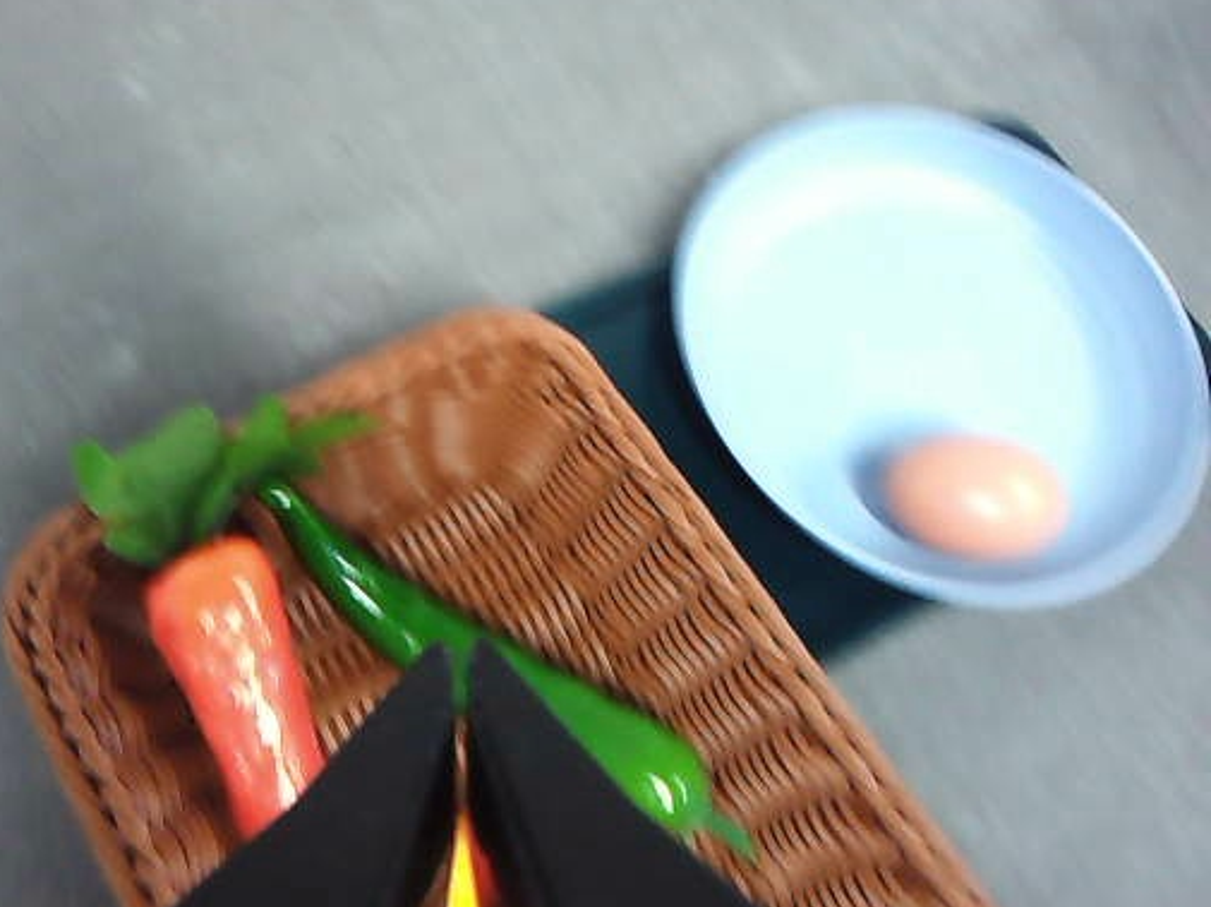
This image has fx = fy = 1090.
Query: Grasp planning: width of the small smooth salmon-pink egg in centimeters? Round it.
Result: approximately 4 centimetres
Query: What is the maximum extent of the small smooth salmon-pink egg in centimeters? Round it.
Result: approximately 6 centimetres
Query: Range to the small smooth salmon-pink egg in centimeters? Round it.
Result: approximately 38 centimetres
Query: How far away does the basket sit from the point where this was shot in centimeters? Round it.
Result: approximately 39 centimetres
